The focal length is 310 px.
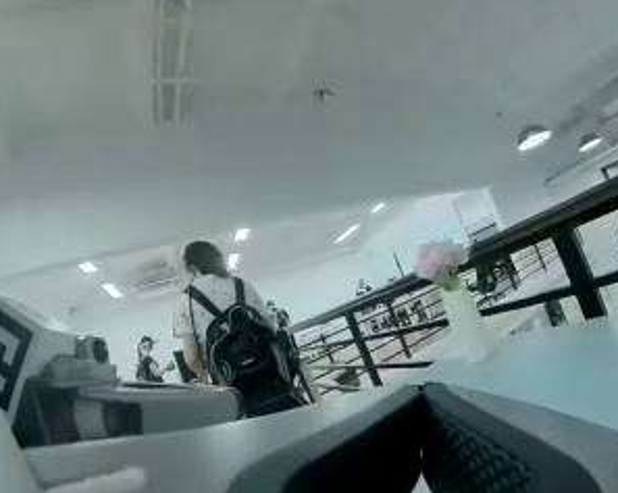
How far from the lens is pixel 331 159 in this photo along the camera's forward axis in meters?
3.87

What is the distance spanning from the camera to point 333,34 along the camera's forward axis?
9.427 ft

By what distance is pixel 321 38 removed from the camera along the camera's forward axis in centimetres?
290.4

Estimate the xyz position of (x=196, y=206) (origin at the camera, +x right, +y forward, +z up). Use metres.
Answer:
(-1.145, 3.342, 0.387)

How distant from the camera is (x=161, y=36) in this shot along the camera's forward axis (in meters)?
2.31

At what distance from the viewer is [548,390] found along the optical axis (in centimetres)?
35.4

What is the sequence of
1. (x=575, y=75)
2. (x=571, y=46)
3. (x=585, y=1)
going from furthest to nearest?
(x=575, y=75), (x=571, y=46), (x=585, y=1)

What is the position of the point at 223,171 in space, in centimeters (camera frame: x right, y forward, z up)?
(-92.3, 347.4, 77.7)

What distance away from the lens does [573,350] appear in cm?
41.3

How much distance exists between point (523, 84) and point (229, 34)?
4.20 meters

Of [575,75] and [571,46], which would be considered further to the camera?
[575,75]

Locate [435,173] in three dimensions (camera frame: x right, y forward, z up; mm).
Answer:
(1844, 4387, 1111)

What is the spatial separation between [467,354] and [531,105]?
5.63 meters

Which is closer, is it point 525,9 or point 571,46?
point 525,9

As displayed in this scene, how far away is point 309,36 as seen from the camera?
9.370 feet

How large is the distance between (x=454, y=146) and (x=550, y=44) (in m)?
2.15

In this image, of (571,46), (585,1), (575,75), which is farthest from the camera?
(575,75)

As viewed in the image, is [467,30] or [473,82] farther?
[473,82]

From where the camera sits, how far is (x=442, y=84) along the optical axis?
3.75 m

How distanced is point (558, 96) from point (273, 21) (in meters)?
4.88

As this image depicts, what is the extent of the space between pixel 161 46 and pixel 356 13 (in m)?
1.77

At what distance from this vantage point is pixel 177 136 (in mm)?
3352

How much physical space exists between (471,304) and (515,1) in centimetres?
378.8
